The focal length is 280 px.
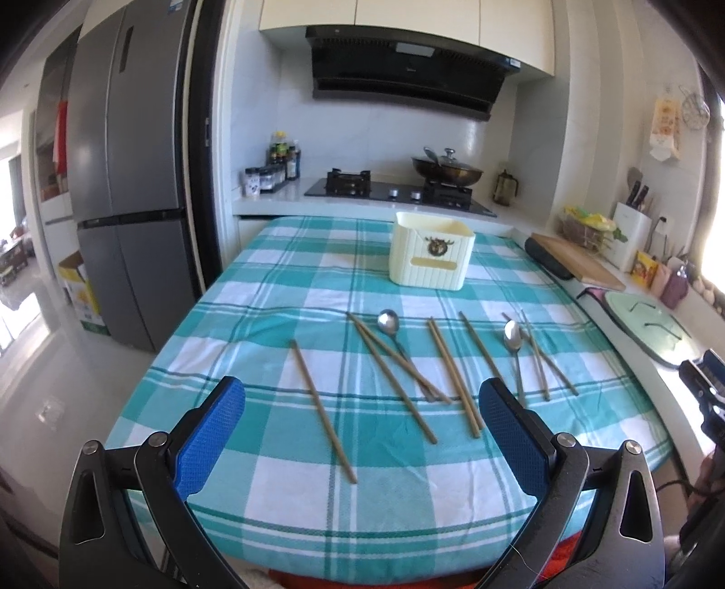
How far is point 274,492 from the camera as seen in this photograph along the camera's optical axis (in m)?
0.21

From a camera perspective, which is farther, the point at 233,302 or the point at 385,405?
the point at 233,302

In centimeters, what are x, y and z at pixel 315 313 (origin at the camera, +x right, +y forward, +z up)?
(-7.4, 46.2, -2.3)

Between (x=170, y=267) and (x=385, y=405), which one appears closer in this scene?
(x=385, y=405)

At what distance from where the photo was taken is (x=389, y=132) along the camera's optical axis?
1.22 meters

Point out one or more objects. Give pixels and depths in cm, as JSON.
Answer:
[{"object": "fridge", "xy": [132, 199], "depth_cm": 77.7}, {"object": "teal checked tablecloth", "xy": [281, 290], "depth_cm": 51.6}, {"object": "cream utensil box", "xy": [429, 256], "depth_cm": 52.7}]

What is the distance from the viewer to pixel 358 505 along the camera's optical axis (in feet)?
0.69

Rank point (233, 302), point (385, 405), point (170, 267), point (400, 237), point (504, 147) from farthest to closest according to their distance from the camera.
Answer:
point (504, 147) > point (170, 267) > point (400, 237) > point (233, 302) > point (385, 405)

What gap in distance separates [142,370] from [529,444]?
64.63 inches

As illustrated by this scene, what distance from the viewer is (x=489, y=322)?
480mm

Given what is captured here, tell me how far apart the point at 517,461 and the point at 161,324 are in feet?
4.69

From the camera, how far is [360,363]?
0.38 m

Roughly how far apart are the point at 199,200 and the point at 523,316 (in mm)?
992

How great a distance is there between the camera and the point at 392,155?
4.217 feet

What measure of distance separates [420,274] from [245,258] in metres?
0.40

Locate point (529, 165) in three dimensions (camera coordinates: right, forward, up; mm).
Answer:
(813, 1051, 648)

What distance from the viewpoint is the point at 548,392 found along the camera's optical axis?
33.7 centimetres

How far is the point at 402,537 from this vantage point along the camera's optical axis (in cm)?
18.0
